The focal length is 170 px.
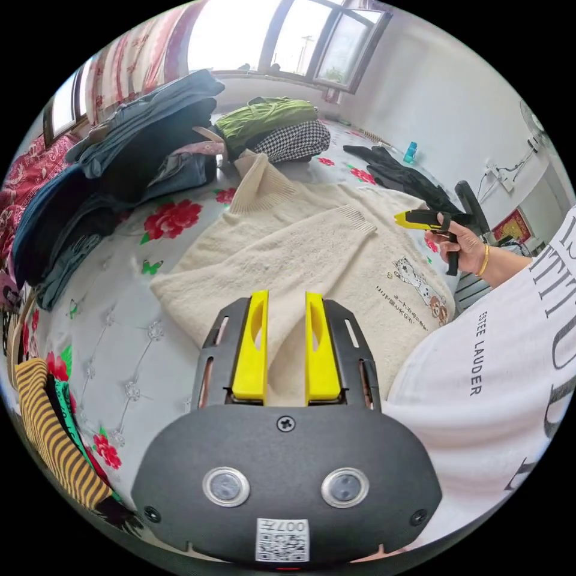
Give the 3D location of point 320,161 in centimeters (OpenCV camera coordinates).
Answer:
(13.5, -58.3, 60.7)

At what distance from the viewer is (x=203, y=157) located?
0.31 m

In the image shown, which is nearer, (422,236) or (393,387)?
(393,387)

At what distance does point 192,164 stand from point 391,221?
59.5 centimetres

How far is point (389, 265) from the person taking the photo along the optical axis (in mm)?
382

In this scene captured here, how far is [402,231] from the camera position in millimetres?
450

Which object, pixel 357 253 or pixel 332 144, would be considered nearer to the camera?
pixel 357 253

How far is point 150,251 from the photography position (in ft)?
0.95

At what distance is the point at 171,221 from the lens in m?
0.33

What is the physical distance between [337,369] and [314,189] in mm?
522

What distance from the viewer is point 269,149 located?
0.37m

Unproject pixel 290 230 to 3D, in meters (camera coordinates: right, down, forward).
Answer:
(-0.001, -0.136, 0.350)

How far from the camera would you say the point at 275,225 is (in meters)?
0.36

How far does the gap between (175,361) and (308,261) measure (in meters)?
0.30

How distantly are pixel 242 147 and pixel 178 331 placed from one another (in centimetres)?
48.2

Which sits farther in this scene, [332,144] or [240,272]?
[332,144]

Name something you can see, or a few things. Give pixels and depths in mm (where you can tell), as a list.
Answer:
- beige sweater (312, 251): 339 mm
- green garment (264, 116)

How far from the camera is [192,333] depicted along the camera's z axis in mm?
211
